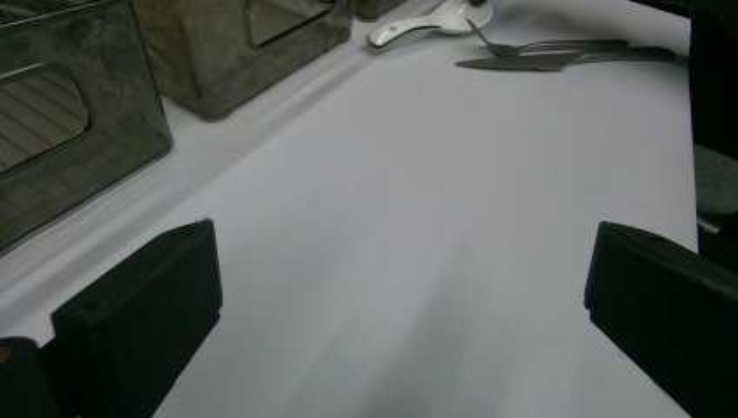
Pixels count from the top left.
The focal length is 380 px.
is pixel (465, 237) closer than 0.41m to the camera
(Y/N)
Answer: Y
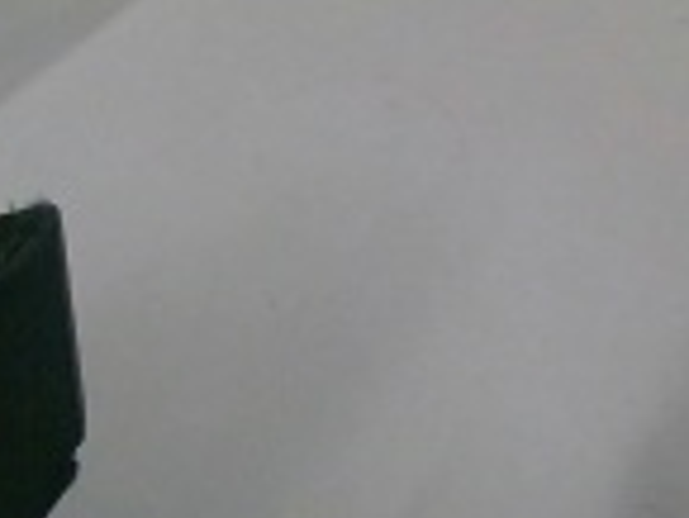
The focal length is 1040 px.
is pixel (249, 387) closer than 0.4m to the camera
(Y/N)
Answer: Y
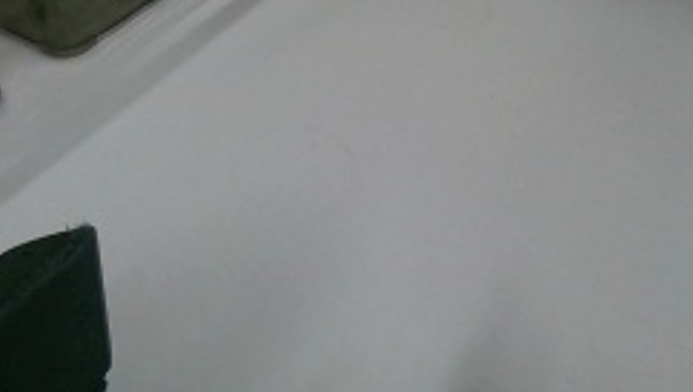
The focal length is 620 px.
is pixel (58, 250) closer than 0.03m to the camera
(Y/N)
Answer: N
